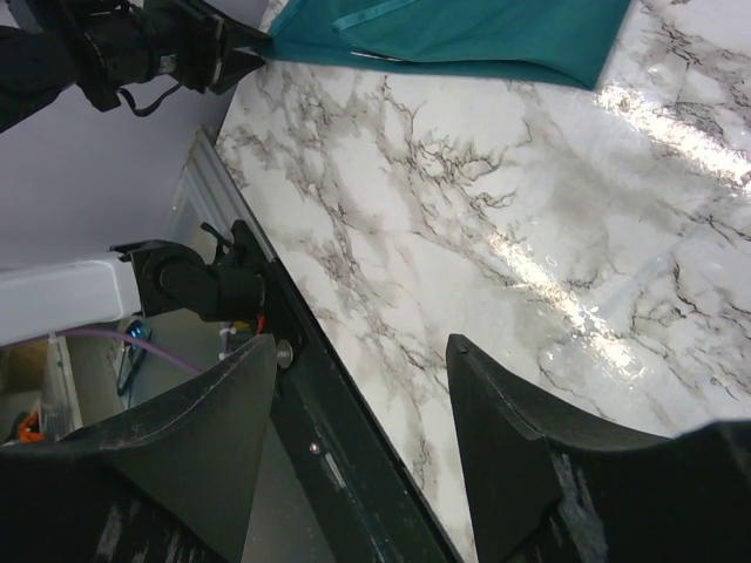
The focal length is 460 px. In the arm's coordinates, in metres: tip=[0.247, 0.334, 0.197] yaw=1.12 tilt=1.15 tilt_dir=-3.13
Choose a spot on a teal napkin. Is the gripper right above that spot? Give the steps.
Teal napkin: at (556, 41)
Spot straight below the gripper: (580, 332)
Gap right in the image ≈ 0.002 m
Gap up in the image ≈ 0.178 m
Image right, in the arm's axes = (cos(yaw), sin(yaw)) = (cos(1.12), sin(1.12)) = (0.436, 0.900)
Image up, in the arm's axes = (-sin(yaw), cos(yaw)) = (-0.900, 0.436)
Move = gap right × image right + gap up × image up = 0.002 × (0.436, 0.900) + 0.178 × (-0.900, 0.436) = (-0.159, 0.079) m
Target = tip + move = (0.247, 0.334) + (-0.159, 0.079) = (0.088, 0.413) m
Distance to move = √((-0.159)² + 0.079²) = 0.178 m
Lined up (within 0.02 m)? 0.178 ≥ 0.02, so no
